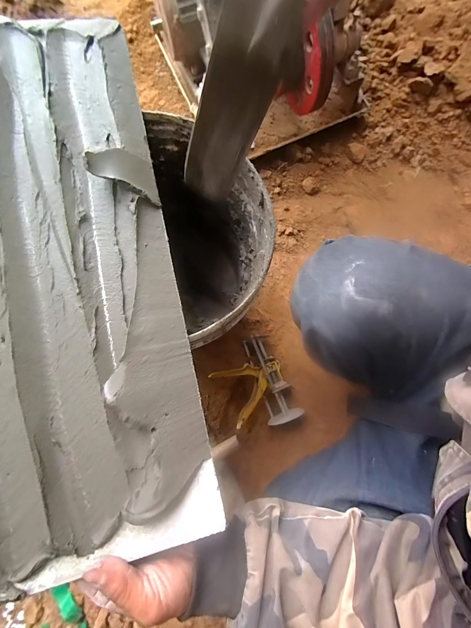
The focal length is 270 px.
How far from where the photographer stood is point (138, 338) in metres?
0.246

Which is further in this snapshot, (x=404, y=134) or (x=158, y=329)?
(x=404, y=134)

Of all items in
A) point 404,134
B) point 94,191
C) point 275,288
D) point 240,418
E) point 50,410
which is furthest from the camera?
point 404,134

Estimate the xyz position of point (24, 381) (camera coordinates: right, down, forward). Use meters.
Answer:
(-0.185, 0.060, 0.234)

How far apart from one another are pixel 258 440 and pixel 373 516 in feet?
0.984

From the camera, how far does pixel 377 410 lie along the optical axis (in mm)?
363

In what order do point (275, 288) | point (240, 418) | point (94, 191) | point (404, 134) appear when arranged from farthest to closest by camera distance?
point (404, 134) > point (275, 288) > point (240, 418) > point (94, 191)

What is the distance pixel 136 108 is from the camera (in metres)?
0.312

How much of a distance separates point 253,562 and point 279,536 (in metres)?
0.034

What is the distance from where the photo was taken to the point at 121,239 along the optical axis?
0.274 metres

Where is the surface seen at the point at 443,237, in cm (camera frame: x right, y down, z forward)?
(56.8, -20.9, 72.5)

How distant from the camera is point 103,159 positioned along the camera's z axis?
0.264 metres

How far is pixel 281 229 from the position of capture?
0.703m

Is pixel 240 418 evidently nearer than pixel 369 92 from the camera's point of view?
Yes

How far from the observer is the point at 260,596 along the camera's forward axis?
242 mm

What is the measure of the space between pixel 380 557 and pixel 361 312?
0.235m

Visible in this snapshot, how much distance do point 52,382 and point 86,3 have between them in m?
1.307

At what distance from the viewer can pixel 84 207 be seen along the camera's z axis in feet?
0.908

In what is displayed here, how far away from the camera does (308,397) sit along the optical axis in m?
0.647

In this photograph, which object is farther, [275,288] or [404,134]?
[404,134]

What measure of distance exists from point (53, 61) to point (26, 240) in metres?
0.224

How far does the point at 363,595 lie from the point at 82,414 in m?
0.303

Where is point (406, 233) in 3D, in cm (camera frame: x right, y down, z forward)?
(46.9, -22.0, 72.9)
